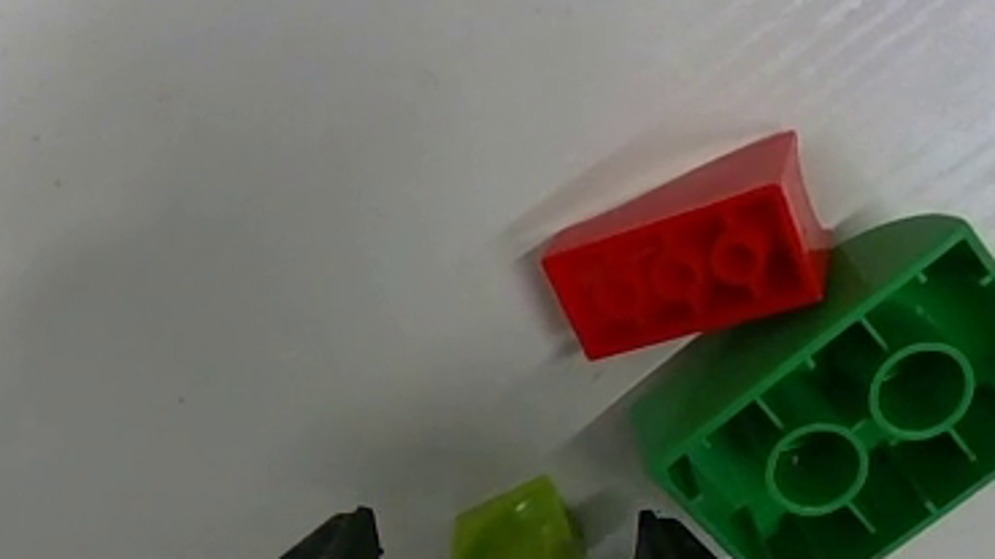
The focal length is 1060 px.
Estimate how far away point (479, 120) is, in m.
0.135
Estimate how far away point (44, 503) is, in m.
0.155
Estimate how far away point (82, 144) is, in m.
0.134
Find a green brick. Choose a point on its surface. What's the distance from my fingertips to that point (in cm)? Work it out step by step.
Where the fingertips would meet: pixel (502, 538), depth ≈ 14.9 cm
Green brick: pixel (815, 433), depth ≈ 13.9 cm
Forward = object depth − fingertip depth = 13.9 − 14.9 = -1.0 cm
Right of the fingertips ≈ 4.1 cm
Down from the fingertips ≈ -1.5 cm
Total distance = √(forward² + right² + down²) = √((-1.0)² + 4.1² + (-1.5)²) = 4.5 cm
